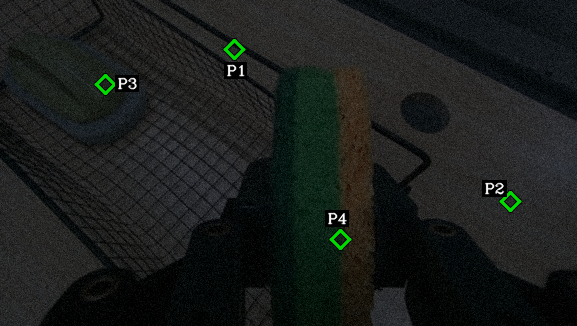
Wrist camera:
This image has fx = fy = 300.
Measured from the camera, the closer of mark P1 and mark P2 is mark P2.
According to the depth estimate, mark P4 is 7.3 cm from the camera.
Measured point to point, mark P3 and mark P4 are 26.6 cm apart.
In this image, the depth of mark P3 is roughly 25.6 cm.
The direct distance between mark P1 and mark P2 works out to 30.5 cm.
